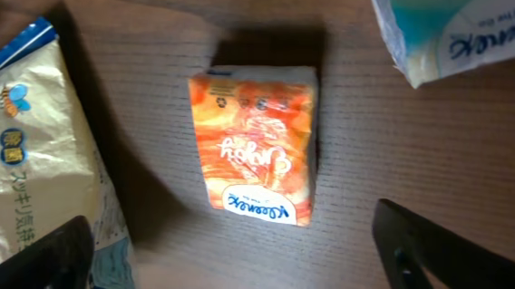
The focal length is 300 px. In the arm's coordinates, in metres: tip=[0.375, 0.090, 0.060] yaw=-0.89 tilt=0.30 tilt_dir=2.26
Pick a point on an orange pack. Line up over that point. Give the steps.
Orange pack: at (254, 143)
Going straight down, the gripper lands at: (250, 166)
Offset right in the picture ≈ 0.001 m
Offset up in the picture ≈ 0.012 m
Picture right, in the arm's axes = (cos(yaw), sin(yaw)) = (cos(-0.89), sin(-0.89)) = (0.629, -0.777)
Picture up, in the arm's axes = (-sin(yaw), cos(yaw)) = (0.777, 0.629)
Move = offset right × picture right + offset up × picture up = 0.001 × (0.629, -0.777) + 0.012 × (0.777, 0.629) = (0.010, 0.007) m
Target = tip + move = (0.375, 0.090) + (0.010, 0.007) = (0.385, 0.097) m
Length of the move = √(0.010² + 0.007²) = 0.012 m
Lined up before moving (within 0.02 m)? 0.012 < 0.02, so yes
